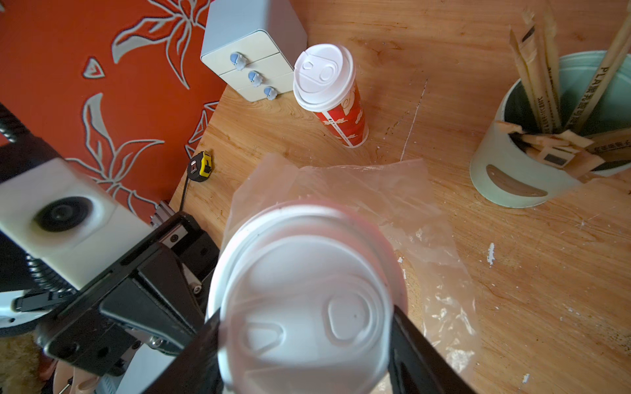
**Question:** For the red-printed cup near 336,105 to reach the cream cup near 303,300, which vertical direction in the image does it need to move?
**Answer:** down

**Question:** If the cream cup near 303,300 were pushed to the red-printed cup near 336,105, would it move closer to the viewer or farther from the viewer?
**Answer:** farther

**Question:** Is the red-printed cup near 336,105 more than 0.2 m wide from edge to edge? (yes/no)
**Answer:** no

